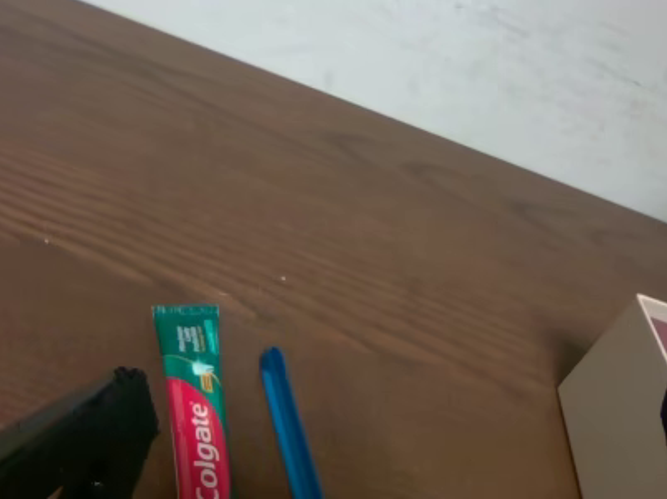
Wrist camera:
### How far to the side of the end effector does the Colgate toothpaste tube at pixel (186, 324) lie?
Left: 4.3in.

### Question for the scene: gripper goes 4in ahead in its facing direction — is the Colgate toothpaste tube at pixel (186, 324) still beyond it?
Yes.

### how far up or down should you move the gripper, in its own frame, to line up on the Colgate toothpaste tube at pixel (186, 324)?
Down: 4.3in.

